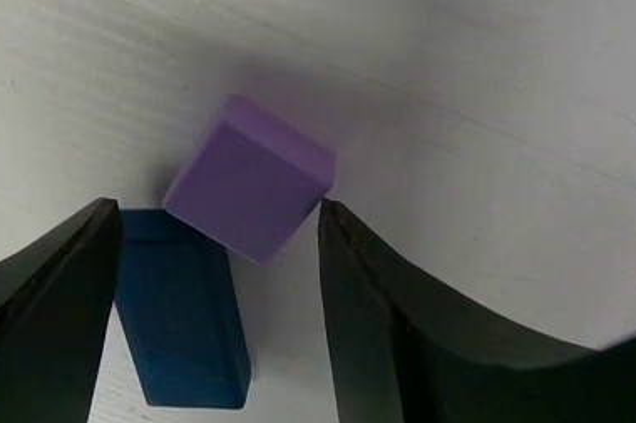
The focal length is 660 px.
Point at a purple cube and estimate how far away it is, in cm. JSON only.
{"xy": [258, 174], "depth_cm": 14.7}
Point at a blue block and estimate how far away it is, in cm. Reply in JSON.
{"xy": [176, 305], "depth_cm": 17.1}
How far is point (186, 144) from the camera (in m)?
0.163
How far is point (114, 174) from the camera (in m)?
0.171
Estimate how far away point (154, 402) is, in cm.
19.0
